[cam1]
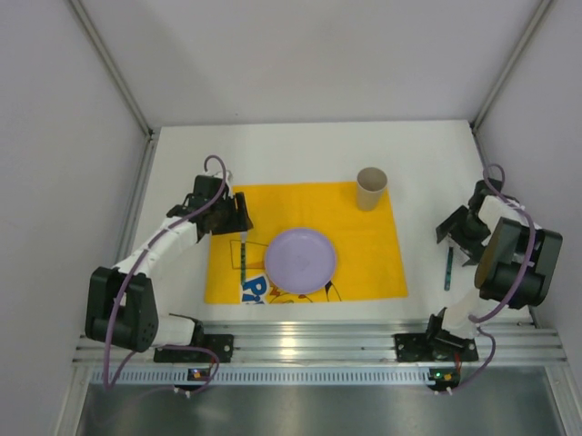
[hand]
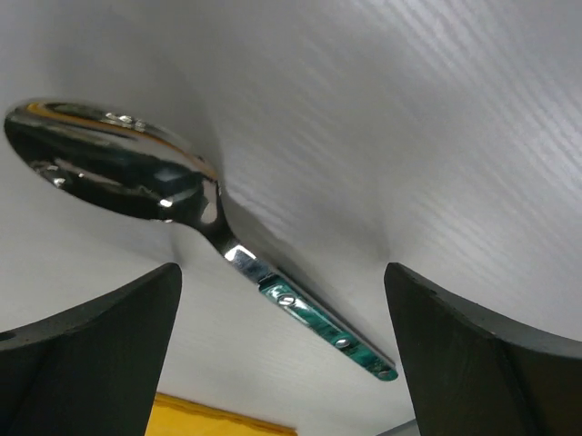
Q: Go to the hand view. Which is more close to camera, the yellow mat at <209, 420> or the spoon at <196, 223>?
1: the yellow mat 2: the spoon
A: 2
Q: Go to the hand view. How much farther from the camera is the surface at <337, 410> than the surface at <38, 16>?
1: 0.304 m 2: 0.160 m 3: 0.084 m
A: 2
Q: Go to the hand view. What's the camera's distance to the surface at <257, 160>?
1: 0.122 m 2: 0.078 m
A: 1
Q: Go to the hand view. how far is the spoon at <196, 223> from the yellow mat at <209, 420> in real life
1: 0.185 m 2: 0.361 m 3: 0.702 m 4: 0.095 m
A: 1
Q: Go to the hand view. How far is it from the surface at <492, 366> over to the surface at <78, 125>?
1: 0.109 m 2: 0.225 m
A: 1
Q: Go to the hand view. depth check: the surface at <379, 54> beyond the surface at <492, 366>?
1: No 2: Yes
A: 2
